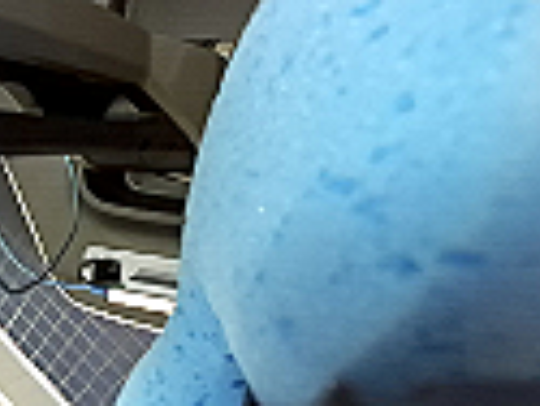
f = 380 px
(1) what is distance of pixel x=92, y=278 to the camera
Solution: 43cm
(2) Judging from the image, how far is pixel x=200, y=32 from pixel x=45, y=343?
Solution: 90cm
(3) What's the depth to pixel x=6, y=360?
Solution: 92cm
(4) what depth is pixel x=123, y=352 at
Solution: 87cm
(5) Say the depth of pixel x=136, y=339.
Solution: 86cm
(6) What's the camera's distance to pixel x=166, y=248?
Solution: 42cm
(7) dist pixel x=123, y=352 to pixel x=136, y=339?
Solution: 5cm
